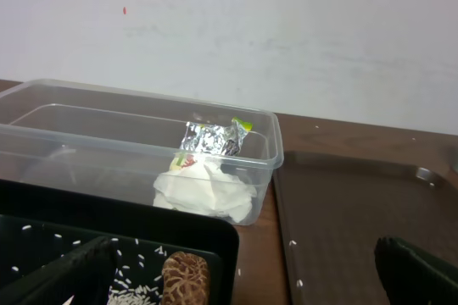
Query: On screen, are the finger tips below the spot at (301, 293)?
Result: no
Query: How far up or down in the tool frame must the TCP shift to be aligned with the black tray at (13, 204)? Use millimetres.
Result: down 97 mm
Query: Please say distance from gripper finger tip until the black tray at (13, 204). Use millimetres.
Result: roughly 299 mm
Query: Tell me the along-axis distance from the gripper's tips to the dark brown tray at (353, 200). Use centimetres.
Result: roughly 25.2 cm
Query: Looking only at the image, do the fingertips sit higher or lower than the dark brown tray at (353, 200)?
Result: lower
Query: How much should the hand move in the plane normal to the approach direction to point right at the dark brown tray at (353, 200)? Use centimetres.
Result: right 15.1 cm, down 16.1 cm
